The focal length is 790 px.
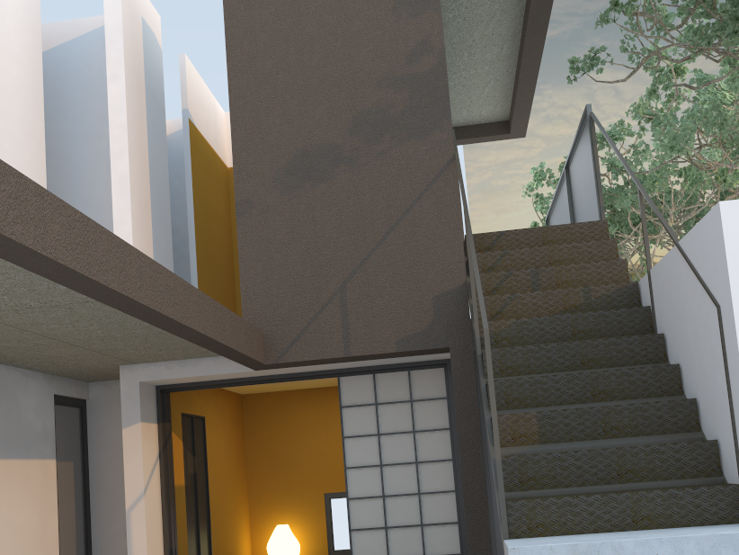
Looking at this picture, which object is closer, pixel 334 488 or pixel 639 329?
pixel 639 329

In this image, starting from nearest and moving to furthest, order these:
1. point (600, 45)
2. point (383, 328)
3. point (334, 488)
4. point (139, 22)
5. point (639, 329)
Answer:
point (639, 329) → point (383, 328) → point (139, 22) → point (334, 488) → point (600, 45)

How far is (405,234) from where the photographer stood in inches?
243

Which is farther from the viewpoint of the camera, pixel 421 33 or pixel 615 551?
pixel 421 33

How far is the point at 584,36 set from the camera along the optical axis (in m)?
19.1

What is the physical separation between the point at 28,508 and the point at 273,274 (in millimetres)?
2651

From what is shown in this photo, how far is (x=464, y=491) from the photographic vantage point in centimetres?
569

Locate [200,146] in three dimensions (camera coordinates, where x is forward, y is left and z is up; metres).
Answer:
(9.12, 1.89, 1.45)

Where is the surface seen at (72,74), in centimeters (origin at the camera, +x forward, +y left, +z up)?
(810, 291, 197)

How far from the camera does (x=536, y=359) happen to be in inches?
193

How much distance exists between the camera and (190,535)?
7223 mm

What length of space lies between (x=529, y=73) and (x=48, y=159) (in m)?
4.90

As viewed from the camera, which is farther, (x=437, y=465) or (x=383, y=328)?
(x=437, y=465)

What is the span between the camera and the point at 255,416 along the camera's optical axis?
949cm

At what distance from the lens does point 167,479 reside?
22.0 ft

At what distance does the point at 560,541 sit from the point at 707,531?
0.65 m

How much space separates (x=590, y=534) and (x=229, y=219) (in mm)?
7201

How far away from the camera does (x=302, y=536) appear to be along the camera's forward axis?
29.9ft

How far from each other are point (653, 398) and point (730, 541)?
51.2 inches

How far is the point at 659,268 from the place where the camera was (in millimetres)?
4918

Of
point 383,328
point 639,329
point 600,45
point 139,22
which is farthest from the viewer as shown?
point 600,45

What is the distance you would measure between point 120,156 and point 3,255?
14.0ft

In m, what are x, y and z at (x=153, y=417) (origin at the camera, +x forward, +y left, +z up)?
(6.67, 1.84, -1.19)
